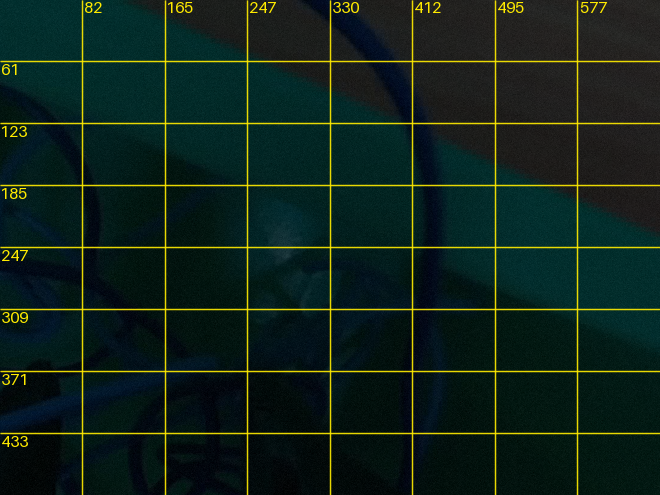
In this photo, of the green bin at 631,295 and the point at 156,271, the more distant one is the point at 156,271.
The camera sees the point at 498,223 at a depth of 9.5cm.
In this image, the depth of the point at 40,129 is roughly 14.7cm.
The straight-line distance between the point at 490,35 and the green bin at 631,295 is 8.3cm.
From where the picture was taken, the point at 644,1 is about 17.7cm away.
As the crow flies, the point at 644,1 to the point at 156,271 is 9.1cm.
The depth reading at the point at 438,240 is 9.2cm.
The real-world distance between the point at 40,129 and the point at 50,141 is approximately 0.3cm.
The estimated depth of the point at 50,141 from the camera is 15.0cm.
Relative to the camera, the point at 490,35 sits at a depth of 17.2cm.
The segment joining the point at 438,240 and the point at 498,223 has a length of 0.6cm.
